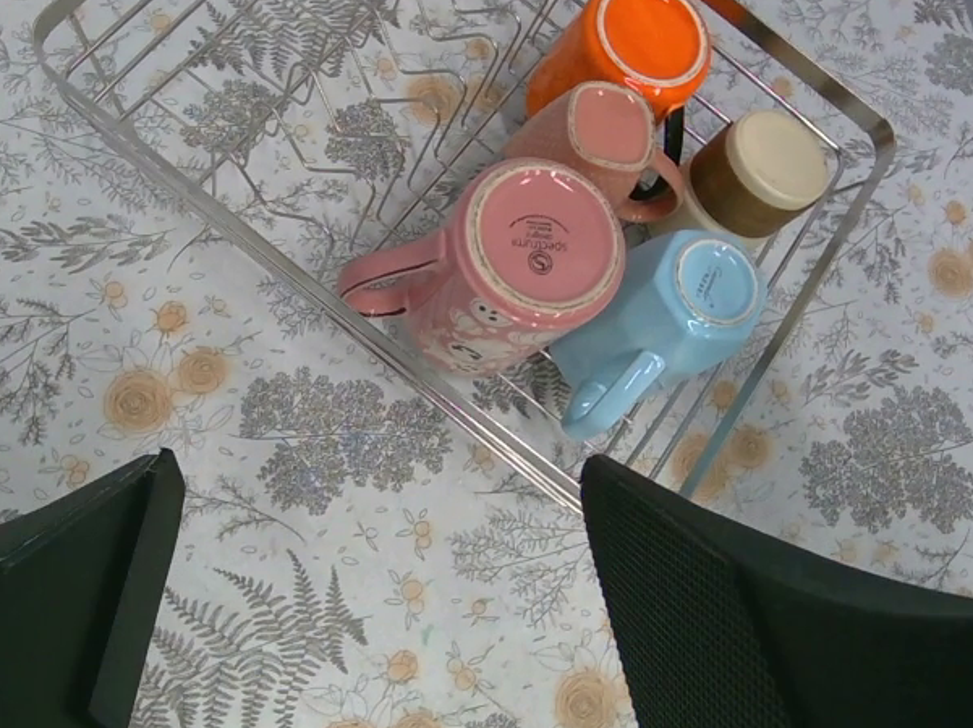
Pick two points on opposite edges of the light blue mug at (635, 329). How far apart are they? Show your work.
Real span ≈ 11.9 cm
Opposite edges: (562, 373), (750, 261)
Apparent span = √((750 - 562)² + (373 - 261)²) = 219 px
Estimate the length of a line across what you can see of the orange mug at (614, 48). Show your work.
Real span ≈ 9.1 cm
Opposite edges: (552, 45), (709, 55)
Apparent span = √((709 - 552)² + (55 - 45)²) = 157 px
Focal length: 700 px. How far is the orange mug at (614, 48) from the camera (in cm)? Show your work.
Distance = focal length × real span / apparent span = 700 × 9.1 / 157 = 40.6 cm
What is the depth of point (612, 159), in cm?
35.4
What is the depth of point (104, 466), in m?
0.40
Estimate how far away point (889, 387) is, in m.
0.51
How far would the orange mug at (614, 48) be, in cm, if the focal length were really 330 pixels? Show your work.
Distance = focal length × real span / apparent span = 330 × 9.1 / 157 = 19.1 cm
